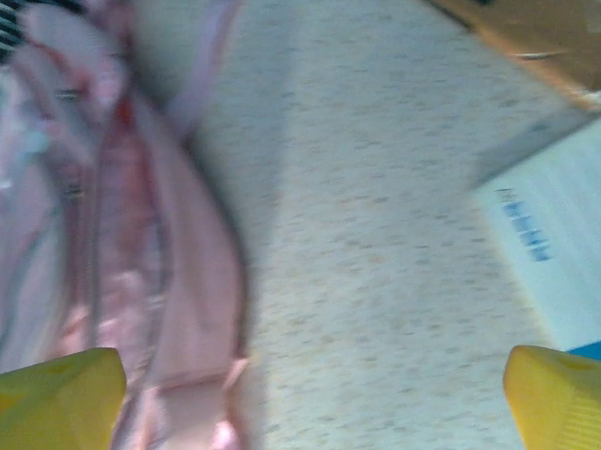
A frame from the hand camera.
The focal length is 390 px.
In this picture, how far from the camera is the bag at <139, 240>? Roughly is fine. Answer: about 22 centimetres
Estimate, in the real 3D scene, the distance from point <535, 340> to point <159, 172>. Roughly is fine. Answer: about 22 centimetres
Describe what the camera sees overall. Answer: A pink backpack lies along the left side of a pale, speckled floor. On the right are a white box-like object with blue markings and part of a brown cardboard-like item. Two yellow gripper fingers show at the bottom corners, and the picture is somewhat blurry.
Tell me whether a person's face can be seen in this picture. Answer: No, there is no face in view.
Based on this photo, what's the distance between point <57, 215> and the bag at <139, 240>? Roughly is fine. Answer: about 7 centimetres
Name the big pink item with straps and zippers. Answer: It is a backpack.
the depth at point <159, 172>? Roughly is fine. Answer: about 25 centimetres
